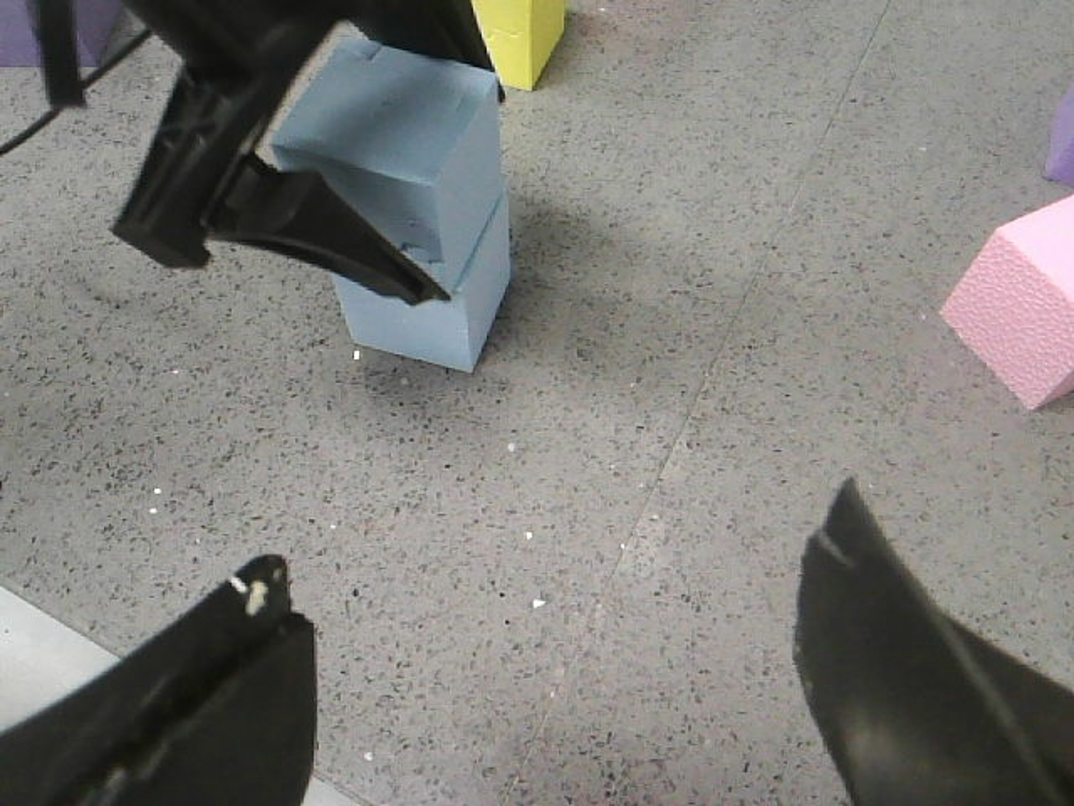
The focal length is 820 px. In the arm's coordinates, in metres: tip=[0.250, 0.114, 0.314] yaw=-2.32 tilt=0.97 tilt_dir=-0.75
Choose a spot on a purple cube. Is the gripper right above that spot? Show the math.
Purple cube: at (1061, 155)
Where the gripper would land: below the picture
Offset right in the picture ≈ 0.267 m
Offset up in the picture ≈ 0.299 m
Picture right, in the arm's axes = (cos(yaw), sin(yaw)) = (cos(-2.32), sin(-2.32)) = (-0.681, -0.732)
Picture up, in the arm's axes = (-sin(yaw), cos(yaw)) = (0.732, -0.681)
Move = offset right × picture right + offset up × picture up = 0.267 × (-0.681, -0.732) + 0.299 × (0.732, -0.681) = (0.037, -0.399) m
Goal = tip + move = (0.250, 0.114) + (0.037, -0.399) = (0.287, -0.285) m
Length of the move = √(0.037² + (-0.399)²) = 0.401 m
Lined up (within 0.02 m)? 0.401 ≥ 0.02, so no
